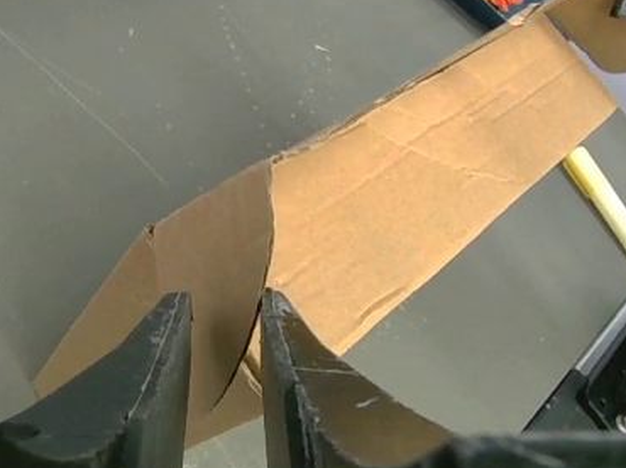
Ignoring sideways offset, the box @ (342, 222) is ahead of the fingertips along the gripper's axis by 54 millimeters.
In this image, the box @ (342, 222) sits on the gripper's right.
